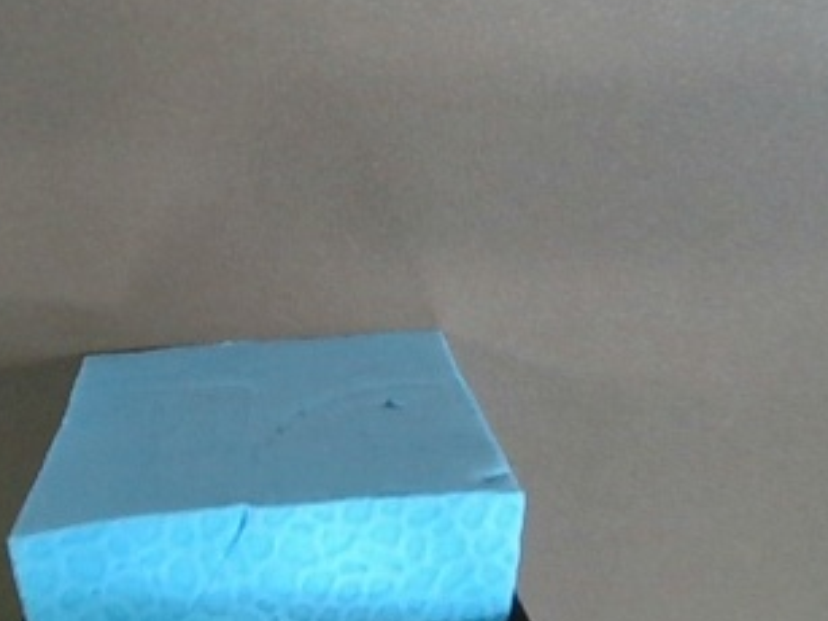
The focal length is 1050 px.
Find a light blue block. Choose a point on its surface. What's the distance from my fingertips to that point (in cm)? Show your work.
Where the fingertips would meet: pixel (282, 589), depth ≈ 16.4 cm
Light blue block: pixel (265, 544), depth ≈ 11.8 cm
Forward = object depth − fingertip depth = 11.8 − 16.4 = -4.6 cm
Right of the fingertips ≈ 0.1 cm
Down from the fingertips ≈ -2.2 cm
Straight-line distance = √(forward² + right² + down²) = √((-4.6)² + 0.1² + (-2.2)²) = 5.1 cm
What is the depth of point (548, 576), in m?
0.192
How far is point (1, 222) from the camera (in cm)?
16.7
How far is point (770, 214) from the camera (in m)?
0.175
